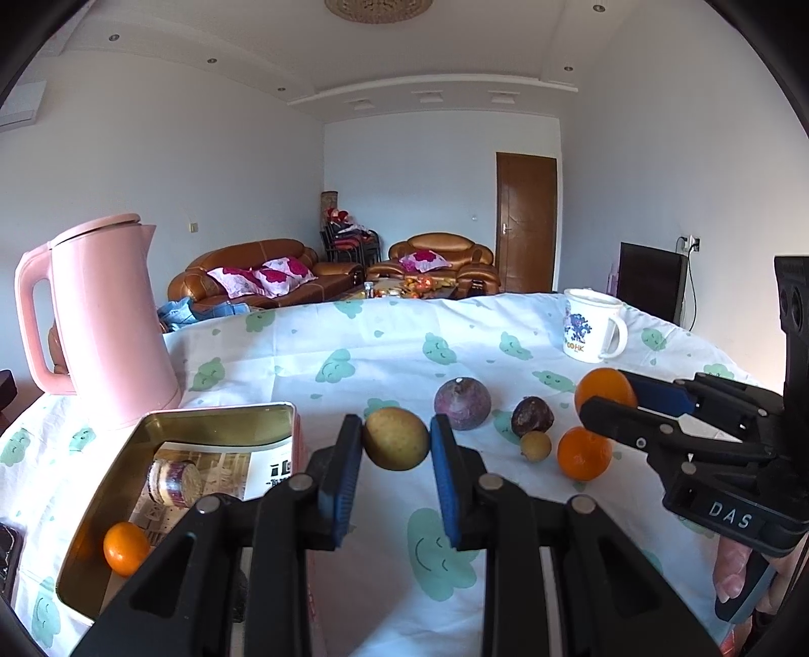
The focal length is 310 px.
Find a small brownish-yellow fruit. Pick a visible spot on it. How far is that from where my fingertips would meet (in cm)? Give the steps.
Where the fingertips would meet: pixel (395, 426), depth ≈ 13.1 cm
Small brownish-yellow fruit: pixel (394, 436), depth ≈ 11.0 cm
Forward = object depth - fingertip depth = 11.0 - 13.1 = -2.1 cm
Right of the fingertips ≈ 0.0 cm
Down from the fingertips ≈ -0.1 cm
Straight-line distance = √(forward² + right² + down²) = √((-2.1)² + 0.0² + (-0.1)²) = 2.1 cm
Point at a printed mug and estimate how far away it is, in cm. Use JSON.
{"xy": [594, 313], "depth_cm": 37.5}
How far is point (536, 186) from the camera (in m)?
3.592
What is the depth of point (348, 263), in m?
3.679
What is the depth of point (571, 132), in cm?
276.7
